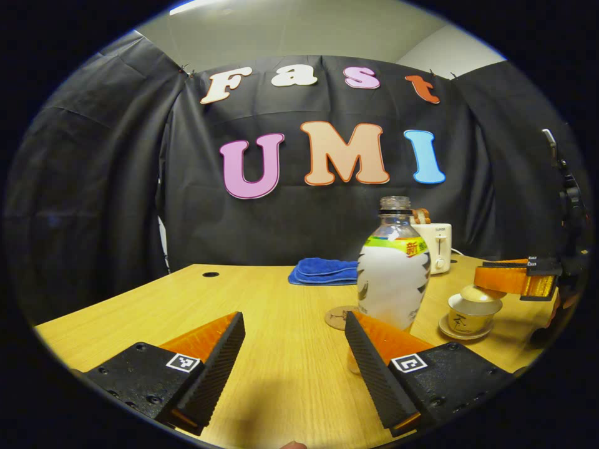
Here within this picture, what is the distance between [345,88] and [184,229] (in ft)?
3.502

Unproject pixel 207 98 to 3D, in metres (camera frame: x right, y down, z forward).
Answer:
(-0.461, -0.729, 0.737)

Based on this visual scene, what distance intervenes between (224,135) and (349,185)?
59.6 centimetres

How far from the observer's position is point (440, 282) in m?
0.398

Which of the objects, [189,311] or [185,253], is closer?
[189,311]

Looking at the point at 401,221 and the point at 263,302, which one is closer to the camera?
the point at 401,221

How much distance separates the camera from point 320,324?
283mm

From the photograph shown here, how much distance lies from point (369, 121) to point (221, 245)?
2.927ft

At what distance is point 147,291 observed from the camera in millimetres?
363

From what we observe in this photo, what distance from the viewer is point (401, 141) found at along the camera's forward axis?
0.764 m

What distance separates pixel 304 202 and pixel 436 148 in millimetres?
721

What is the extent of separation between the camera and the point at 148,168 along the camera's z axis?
0.618 meters

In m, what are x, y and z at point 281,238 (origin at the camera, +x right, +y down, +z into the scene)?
(-0.071, 0.061, 0.763)

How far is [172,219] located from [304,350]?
71.8 cm

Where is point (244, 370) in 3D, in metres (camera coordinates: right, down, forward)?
(-0.063, 0.191, 0.165)

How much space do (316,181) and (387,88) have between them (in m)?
0.792

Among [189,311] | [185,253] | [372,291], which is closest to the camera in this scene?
[372,291]

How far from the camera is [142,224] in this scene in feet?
1.988

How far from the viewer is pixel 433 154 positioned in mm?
736

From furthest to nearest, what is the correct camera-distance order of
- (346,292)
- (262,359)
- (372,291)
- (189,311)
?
1. (346,292)
2. (189,311)
3. (262,359)
4. (372,291)

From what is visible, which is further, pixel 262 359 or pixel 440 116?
pixel 440 116

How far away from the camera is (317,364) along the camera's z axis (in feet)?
0.592

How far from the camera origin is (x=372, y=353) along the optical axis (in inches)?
3.10
